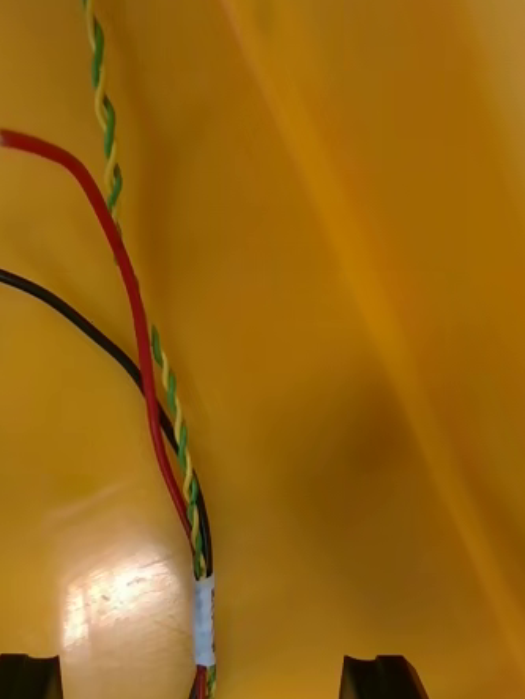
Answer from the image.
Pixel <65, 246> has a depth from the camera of 10 cm.
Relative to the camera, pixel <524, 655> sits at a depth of 14 cm.
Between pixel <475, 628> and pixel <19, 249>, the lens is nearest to pixel <19, 249>.
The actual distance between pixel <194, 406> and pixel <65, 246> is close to 4 cm.
